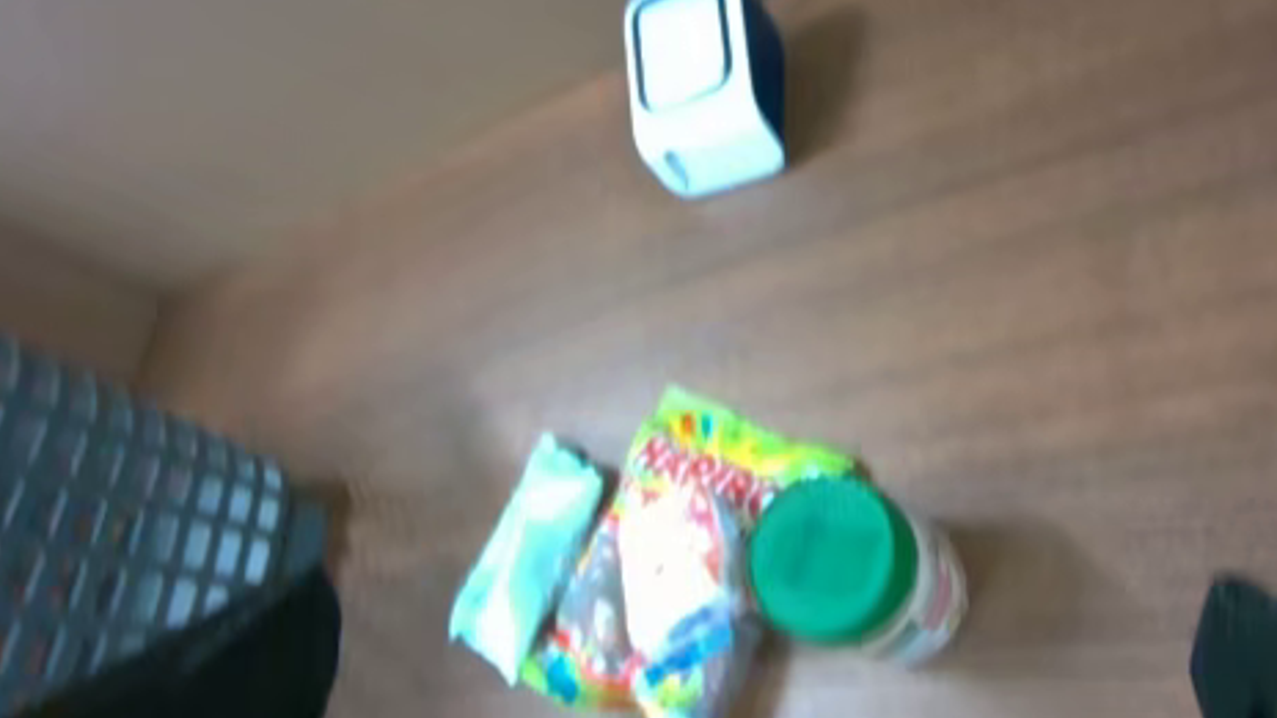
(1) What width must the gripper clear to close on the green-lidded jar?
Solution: ~59 millimeters.
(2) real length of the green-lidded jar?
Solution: ~96 millimeters.
